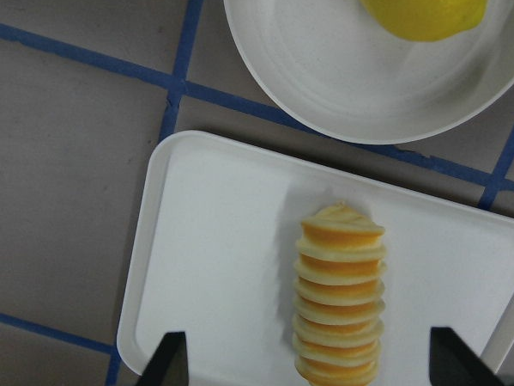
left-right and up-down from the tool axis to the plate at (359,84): right by 0.04 m, up by 0.12 m
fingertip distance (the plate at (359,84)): 0.18 m
